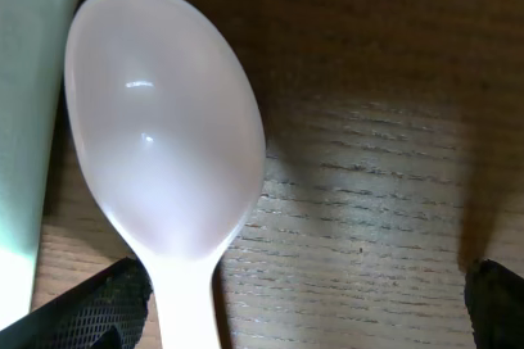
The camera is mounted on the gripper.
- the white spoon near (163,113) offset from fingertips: 2 centimetres left, 5 centimetres up and 1 centimetre back
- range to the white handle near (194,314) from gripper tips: 3 centimetres
